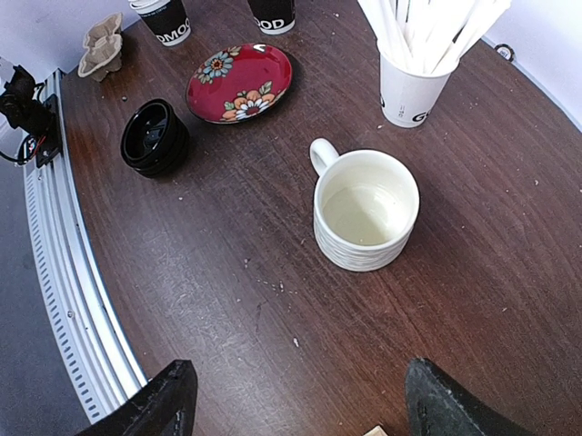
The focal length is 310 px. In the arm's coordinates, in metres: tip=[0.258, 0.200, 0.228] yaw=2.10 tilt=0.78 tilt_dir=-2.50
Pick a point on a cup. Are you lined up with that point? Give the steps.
Cup: at (366, 200)
Going straight down, the gripper lands at: (325, 345)
Error right in the picture ≈ 0.050 m
Error up in the picture ≈ 0.143 m
Picture right, in the arm's axes = (cos(yaw), sin(yaw)) = (cos(2.10), sin(2.10)) = (-0.505, 0.863)
Picture up, in the arm's axes = (-sin(yaw), cos(yaw)) = (-0.863, -0.505)
Move = error right · picture right + error up · picture up = 0.050 · (-0.505, 0.863) + 0.143 · (-0.863, -0.505) = (-0.149, -0.029) m
Goal = tip + move = (0.258, 0.200) + (-0.149, -0.029) = (0.109, 0.171) m
Distance to move = √((-0.149)² + (-0.029)²) = 0.152 m
Lined up (within 0.02 m)? 0.152 ≥ 0.02, so no
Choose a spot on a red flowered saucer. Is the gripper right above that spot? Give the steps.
Red flowered saucer: at (241, 81)
Going straight down, the gripper lands at: (325, 345)
Error right in the picture ≈ -0.103 m
Error up in the picture ≈ 0.351 m
Picture right, in the arm's axes = (cos(yaw), sin(yaw)) = (cos(2.10), sin(2.10)) = (-0.505, 0.863)
Picture up, in the arm's axes = (-sin(yaw), cos(yaw)) = (-0.863, -0.505)
Move = error right · picture right + error up · picture up = -0.103 · (-0.505, 0.863) + 0.351 · (-0.863, -0.505) = (-0.251, -0.266) m
Goal = tip + move = (0.258, 0.200) + (-0.251, -0.266) = (0.007, -0.066) m
Distance to move = √((-0.251)² + (-0.266)²) = 0.366 m
Lined up (within 0.02 m)? 0.366 ≥ 0.02, so no
